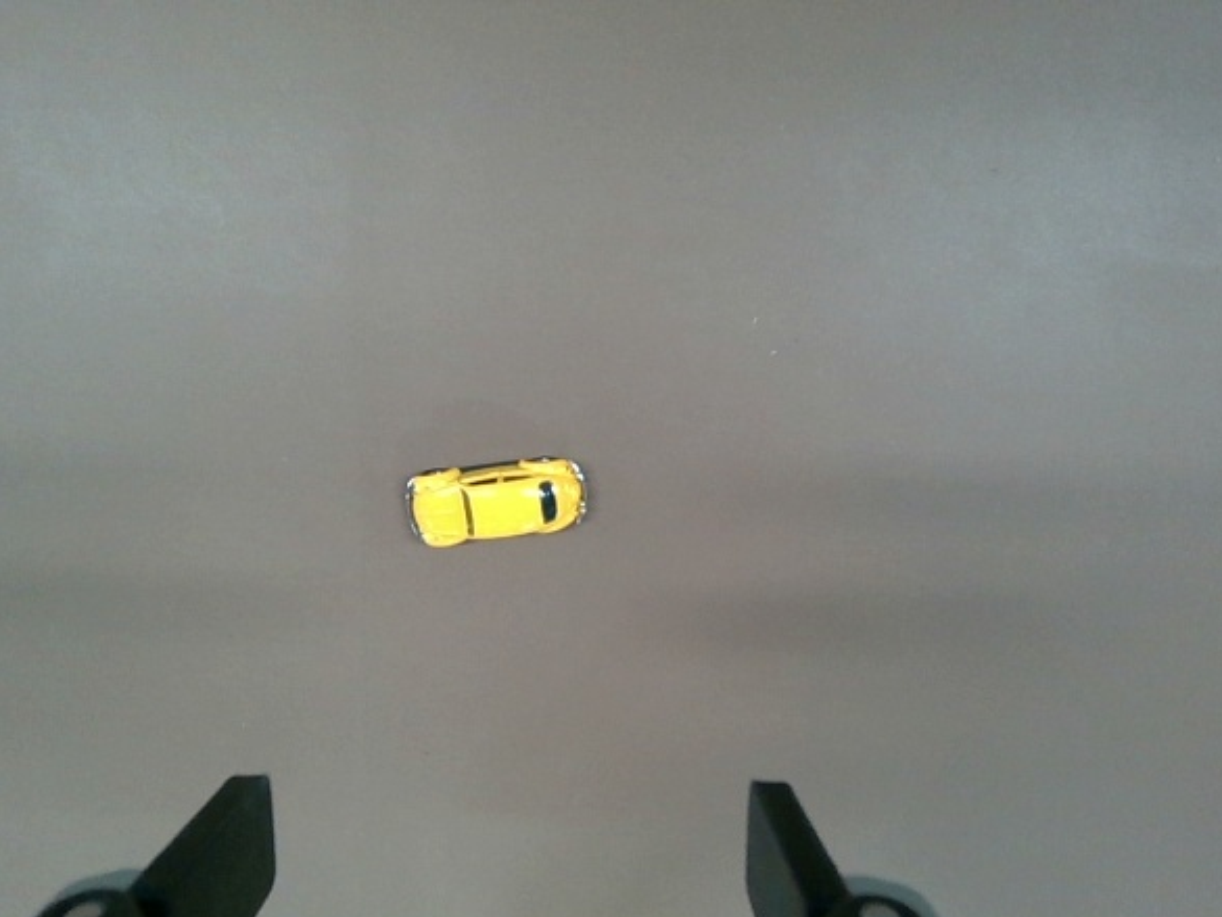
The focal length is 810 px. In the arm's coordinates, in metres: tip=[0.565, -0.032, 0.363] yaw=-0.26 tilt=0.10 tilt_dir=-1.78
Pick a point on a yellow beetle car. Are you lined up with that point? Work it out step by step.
Yellow beetle car: pixel (517, 496)
Going straight down, the gripper lands at: (544, 483)
Offset right in the picture ≈ -0.017 m
Offset up in the picture ≈ -0.007 m
Picture right, in the arm's axes = (cos(yaw), sin(yaw)) = (cos(-0.26), sin(-0.26)) = (0.966, -0.257)
Picture up, in the arm's axes = (-sin(yaw), cos(yaw)) = (0.257, 0.966)
Move = offset right × picture right + offset up × picture up = -0.017 × (0.966, -0.257) + (-0.007) × (0.257, 0.966) = (-0.018, -0.002) m
Target = tip + move = (0.565, -0.032) + (-0.018, -0.002) = (0.547, -0.034) m
Length of the move = √((-0.018)² + (-0.002)²) = 0.018 m
Lined up (within 0.02 m)? 0.018 < 0.02, so yes
